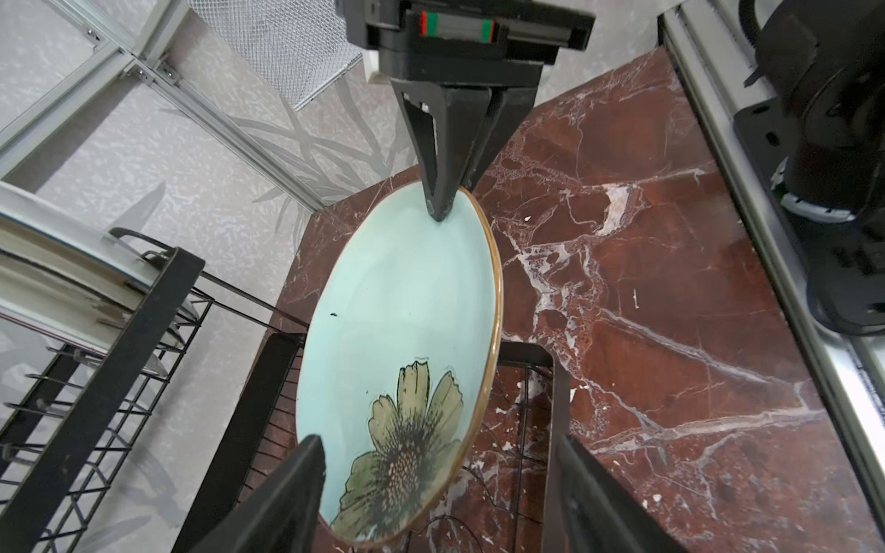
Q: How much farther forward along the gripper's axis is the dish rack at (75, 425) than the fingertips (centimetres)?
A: About 4.8 cm
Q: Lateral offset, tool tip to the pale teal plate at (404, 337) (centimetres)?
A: Left: 2.3 cm
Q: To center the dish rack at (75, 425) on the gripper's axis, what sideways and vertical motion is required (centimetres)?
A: Left: 19.0 cm and down: 5.0 cm
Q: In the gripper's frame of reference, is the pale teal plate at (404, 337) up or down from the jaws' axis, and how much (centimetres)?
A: Down: 3.2 cm
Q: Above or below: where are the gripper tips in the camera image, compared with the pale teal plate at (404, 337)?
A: Below
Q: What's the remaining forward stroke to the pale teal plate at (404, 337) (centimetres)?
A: About 9.5 cm
